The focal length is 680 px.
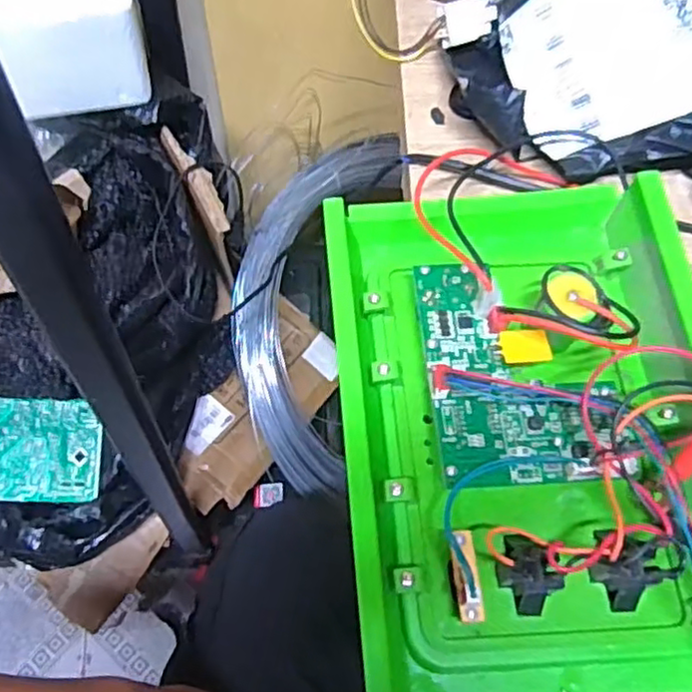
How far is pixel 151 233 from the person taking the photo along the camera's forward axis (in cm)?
74.7

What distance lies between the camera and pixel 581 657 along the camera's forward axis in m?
0.287

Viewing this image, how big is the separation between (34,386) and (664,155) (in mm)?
624

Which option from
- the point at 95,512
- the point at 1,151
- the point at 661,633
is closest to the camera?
the point at 1,151

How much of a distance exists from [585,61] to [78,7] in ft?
2.211

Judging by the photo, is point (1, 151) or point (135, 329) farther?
point (135, 329)

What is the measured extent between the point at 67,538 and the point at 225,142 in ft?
1.792

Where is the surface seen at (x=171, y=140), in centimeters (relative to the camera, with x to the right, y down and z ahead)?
(-19.6, -22.4, 75.8)

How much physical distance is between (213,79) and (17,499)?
552mm

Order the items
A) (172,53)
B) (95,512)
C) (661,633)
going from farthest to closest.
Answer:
1. (172,53)
2. (95,512)
3. (661,633)

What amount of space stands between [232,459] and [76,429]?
0.197m

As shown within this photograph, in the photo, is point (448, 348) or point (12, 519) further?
point (12, 519)

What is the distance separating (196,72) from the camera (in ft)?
2.760

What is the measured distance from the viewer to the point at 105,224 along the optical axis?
72.3 centimetres

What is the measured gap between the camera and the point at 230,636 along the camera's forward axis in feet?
1.605

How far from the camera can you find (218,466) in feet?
2.752

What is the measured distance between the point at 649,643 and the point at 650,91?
11.09 inches

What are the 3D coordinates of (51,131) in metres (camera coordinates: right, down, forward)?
(-0.326, -0.233, 0.746)

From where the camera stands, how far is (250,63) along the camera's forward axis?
839 mm

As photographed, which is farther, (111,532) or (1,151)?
(111,532)

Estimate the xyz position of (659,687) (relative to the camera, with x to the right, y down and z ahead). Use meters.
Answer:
(0.128, 0.142, 0.284)

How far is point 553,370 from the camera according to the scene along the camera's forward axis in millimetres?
344

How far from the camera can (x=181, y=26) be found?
2.601 ft
